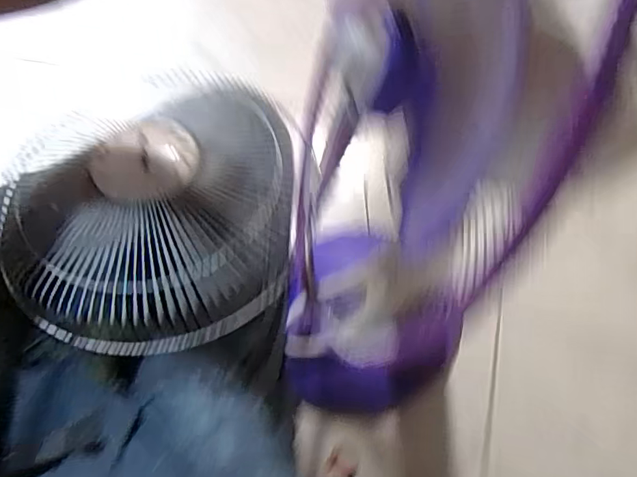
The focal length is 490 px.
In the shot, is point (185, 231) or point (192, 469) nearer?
point (192, 469)

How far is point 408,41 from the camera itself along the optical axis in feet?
0.903

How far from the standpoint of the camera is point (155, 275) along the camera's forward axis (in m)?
0.444

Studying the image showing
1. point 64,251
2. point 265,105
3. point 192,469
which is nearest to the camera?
point 192,469

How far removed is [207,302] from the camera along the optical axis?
443 mm

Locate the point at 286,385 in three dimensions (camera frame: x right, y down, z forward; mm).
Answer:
(-41, 187, 621)

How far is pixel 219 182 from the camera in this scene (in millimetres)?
539

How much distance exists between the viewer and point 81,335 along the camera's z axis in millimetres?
461

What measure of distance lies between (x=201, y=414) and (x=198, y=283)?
126 millimetres

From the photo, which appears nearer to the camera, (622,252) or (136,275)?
(136,275)

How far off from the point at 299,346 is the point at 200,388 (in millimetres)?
168

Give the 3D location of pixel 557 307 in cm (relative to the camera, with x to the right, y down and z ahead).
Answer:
(30.2, 8.7, 62.6)

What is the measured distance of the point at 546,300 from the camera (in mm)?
630

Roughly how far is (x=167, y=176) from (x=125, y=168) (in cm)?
4.3

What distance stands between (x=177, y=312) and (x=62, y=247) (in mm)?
127

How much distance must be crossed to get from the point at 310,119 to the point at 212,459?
331 millimetres

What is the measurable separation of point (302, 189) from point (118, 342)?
276mm

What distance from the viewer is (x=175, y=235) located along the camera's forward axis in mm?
454

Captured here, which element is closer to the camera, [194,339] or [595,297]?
[194,339]

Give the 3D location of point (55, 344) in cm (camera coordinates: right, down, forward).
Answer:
(-25.0, 10.1, 46.1)

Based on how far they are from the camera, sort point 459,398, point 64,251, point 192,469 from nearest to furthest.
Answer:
point 192,469
point 64,251
point 459,398

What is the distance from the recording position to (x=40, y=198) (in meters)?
0.540

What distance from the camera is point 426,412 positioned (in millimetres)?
654
